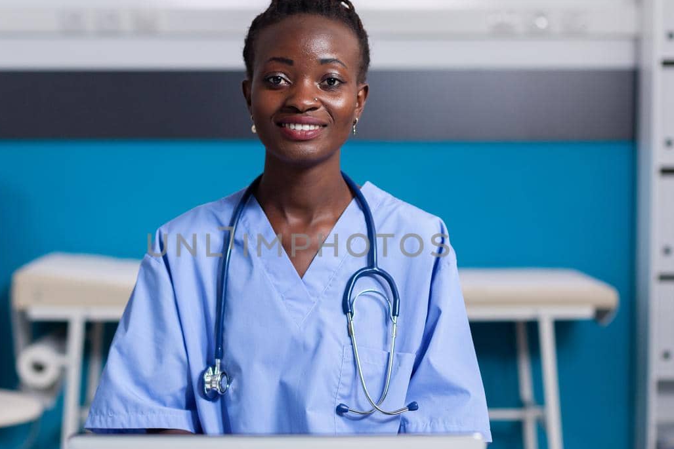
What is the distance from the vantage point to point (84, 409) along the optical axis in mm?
3415

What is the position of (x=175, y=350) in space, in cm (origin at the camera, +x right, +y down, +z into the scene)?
(-21, 16, 134)

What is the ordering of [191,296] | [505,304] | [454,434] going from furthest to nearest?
[505,304] → [191,296] → [454,434]

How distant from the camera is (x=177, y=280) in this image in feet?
4.50

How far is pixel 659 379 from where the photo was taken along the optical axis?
3.45 m

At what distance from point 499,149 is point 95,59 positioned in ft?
4.54

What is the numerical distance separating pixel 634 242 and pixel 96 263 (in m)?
1.79

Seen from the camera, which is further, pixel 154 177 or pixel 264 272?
pixel 154 177

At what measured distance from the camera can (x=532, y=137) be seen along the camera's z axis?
3522mm

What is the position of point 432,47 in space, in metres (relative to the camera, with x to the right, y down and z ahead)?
(0.31, -0.59, 3.48)

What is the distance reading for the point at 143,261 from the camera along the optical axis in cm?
139

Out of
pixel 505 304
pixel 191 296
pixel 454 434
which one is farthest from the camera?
pixel 505 304

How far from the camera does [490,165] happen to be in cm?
353

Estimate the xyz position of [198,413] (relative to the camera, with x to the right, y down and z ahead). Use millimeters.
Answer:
(-179, 246, 1341)

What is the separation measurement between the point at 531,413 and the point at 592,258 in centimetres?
59

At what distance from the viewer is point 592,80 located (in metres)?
3.49

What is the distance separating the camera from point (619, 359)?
11.8 feet

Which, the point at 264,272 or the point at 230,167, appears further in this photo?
the point at 230,167

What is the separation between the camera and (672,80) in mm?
3342

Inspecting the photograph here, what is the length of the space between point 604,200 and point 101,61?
175 centimetres

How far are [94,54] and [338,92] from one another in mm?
2250

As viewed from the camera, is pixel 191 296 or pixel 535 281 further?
pixel 535 281

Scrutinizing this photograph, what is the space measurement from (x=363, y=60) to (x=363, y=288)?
0.32 metres
